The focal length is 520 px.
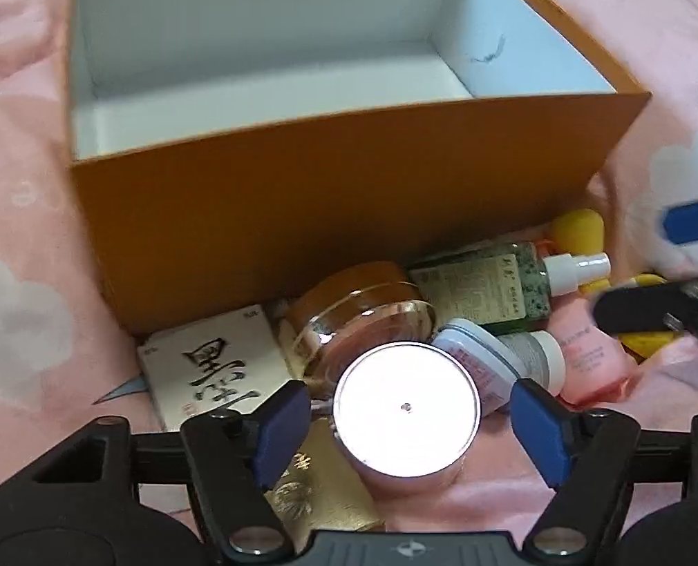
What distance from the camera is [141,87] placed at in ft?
1.089

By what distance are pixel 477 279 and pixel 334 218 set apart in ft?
0.296

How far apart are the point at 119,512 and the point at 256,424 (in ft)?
0.148

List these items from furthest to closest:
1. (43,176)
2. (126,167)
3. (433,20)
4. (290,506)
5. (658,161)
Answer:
(433,20)
(658,161)
(43,176)
(290,506)
(126,167)

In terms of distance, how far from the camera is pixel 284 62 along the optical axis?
14.74 inches

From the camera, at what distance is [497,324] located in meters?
0.262

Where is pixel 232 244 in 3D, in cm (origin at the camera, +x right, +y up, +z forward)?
(-4.9, 1.6, 21.2)

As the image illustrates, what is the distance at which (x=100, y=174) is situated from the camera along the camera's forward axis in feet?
0.496

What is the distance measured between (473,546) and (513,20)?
35.3 centimetres

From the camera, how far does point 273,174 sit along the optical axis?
187 millimetres

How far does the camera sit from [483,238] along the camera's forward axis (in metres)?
0.304

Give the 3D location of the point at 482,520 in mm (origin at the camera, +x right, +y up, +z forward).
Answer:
(55, -102, 200)

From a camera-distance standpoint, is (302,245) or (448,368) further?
(302,245)

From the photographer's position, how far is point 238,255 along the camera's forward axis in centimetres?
21.8

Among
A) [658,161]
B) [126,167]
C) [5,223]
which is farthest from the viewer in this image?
[658,161]

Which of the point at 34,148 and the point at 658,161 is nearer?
the point at 34,148

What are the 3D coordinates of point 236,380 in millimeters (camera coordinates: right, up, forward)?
(-52, -45, 231)

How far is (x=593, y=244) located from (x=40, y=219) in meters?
0.310

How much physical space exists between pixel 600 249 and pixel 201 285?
0.235m

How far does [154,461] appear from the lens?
0.305 ft

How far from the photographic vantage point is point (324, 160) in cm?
19.3

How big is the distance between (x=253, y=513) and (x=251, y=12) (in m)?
0.355

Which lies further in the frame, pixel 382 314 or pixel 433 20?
pixel 433 20
